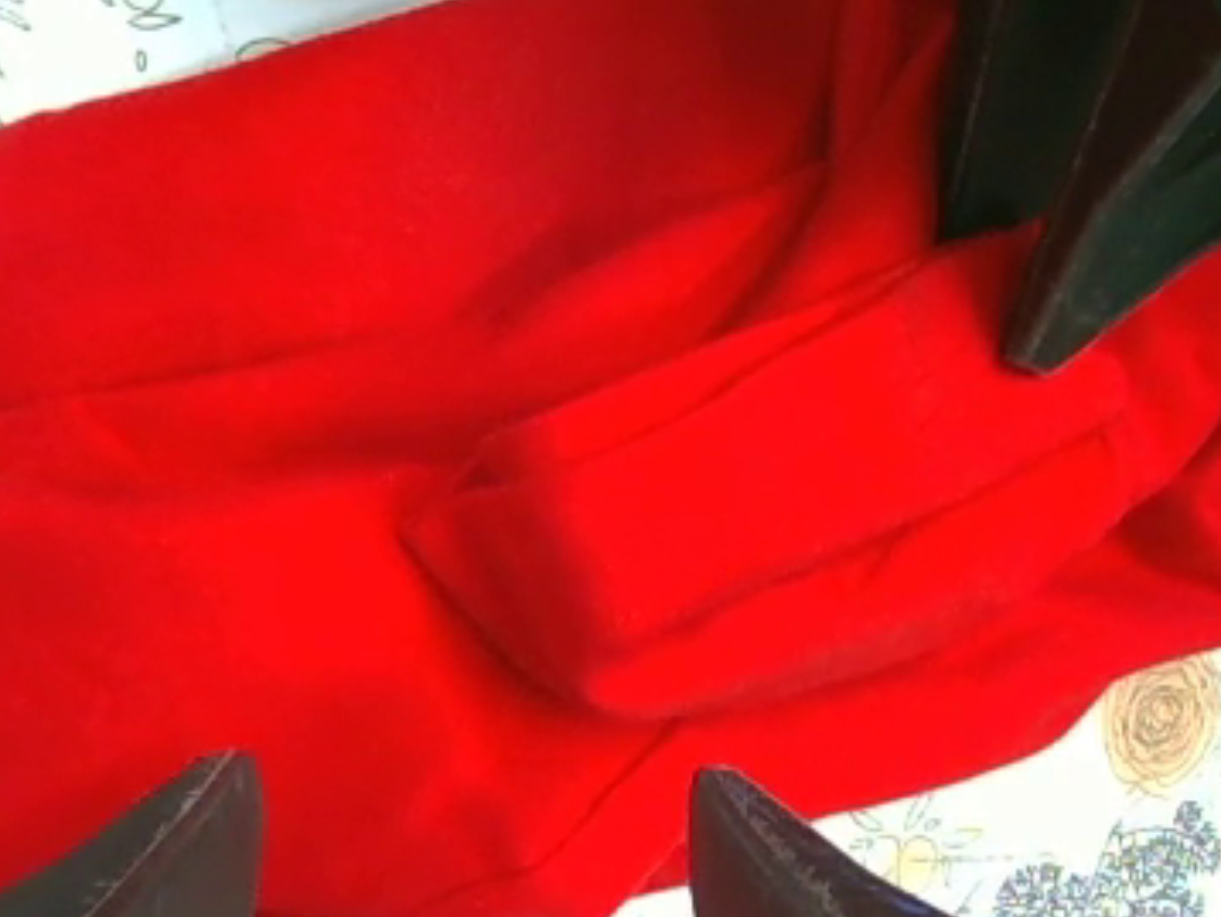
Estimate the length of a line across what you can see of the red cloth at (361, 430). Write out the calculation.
Real size: about 13.5 cm
Opposite edges: (190, 83), (600, 915)
Size in the image = sqrt((600 - 190)^2 + (915 - 83)^2) = 928 px
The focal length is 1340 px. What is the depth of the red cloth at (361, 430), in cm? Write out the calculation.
Depth = focal length * real size / size in the image = 1340 * 13.5 / 928 = 19.5 cm
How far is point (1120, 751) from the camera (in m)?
0.302
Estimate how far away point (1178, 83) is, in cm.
16.3
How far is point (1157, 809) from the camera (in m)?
0.310
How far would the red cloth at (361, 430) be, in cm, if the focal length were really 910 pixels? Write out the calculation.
Depth = focal length * real size / size in the image = 910 * 13.5 / 928 = 13.2 cm
